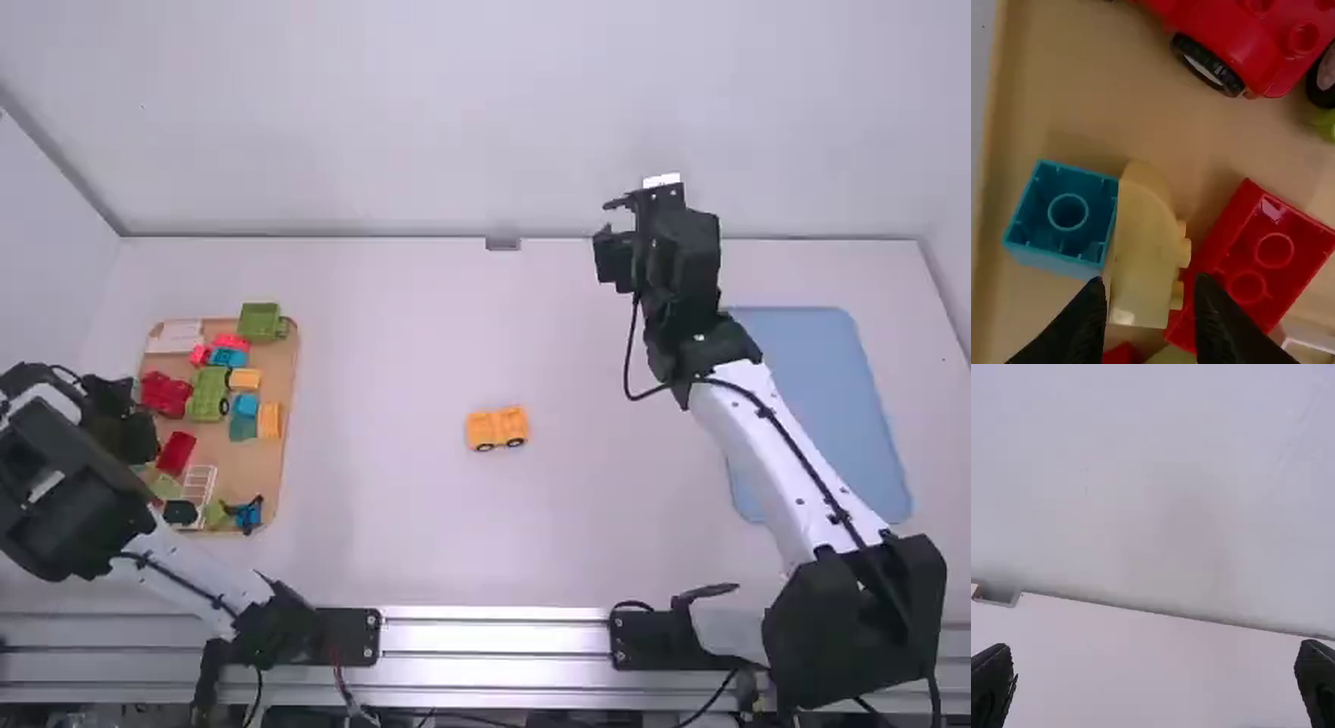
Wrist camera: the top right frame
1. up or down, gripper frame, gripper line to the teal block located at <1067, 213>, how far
Up: 0.016 m
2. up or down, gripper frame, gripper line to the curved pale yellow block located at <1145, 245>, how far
Up: 0.016 m
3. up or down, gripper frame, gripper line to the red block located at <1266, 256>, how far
Up: 0.003 m
